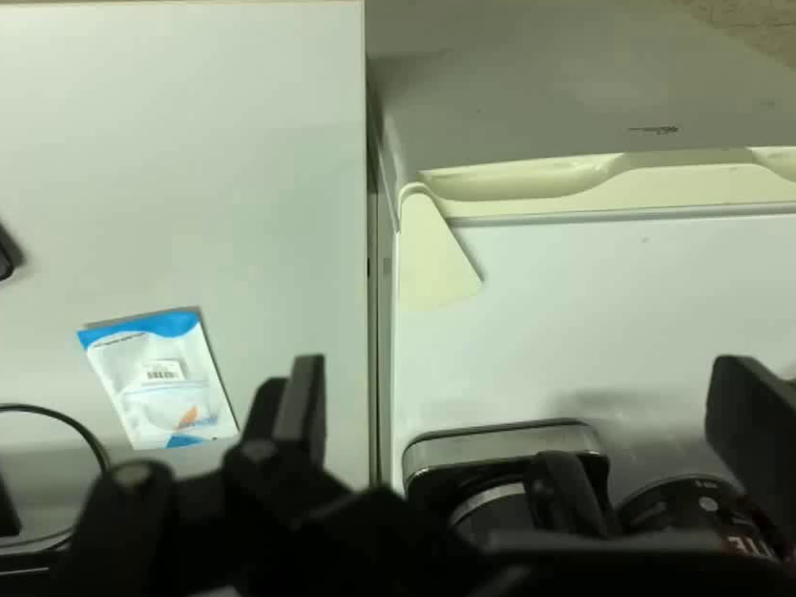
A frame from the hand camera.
Between the adjoining white desk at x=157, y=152 and the blue-white packet at x=166, y=385, what's the distance in cm?
30
Please work out how wide the blue-white packet is. Report lengths in cm.
14
What's the distance to the adjoining white desk from the camera position in cm?
69
